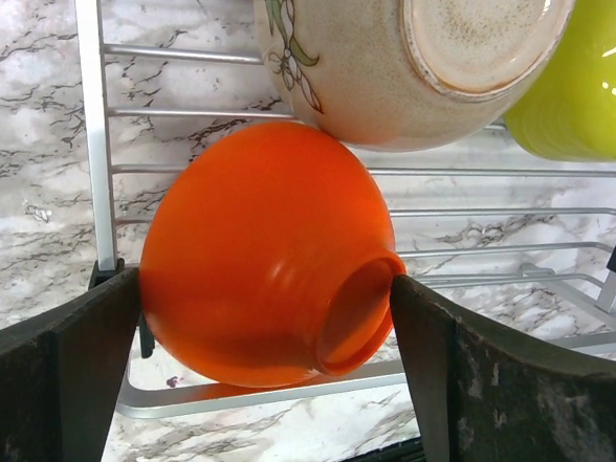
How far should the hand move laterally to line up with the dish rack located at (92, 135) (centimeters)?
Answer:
left 6.1 cm
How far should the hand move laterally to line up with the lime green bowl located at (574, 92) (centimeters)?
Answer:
right 12.9 cm
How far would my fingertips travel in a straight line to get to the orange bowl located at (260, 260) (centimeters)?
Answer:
3.0 cm
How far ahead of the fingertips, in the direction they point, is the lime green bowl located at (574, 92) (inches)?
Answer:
2.9 in
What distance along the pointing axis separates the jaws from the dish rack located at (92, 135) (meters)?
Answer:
0.038 m
